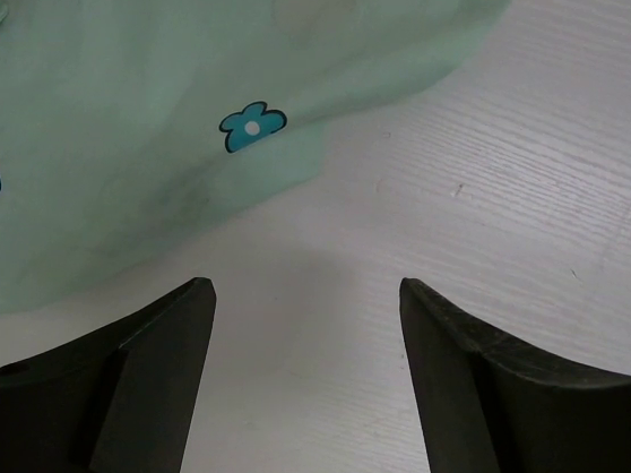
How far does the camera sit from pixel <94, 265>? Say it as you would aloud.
Twenty-one centimetres

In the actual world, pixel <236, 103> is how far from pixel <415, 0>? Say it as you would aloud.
Nine centimetres

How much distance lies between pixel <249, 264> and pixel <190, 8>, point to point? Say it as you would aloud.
Eleven centimetres

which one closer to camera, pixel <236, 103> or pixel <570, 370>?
Pixel <570, 370>

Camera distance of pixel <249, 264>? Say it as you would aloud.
Twenty centimetres

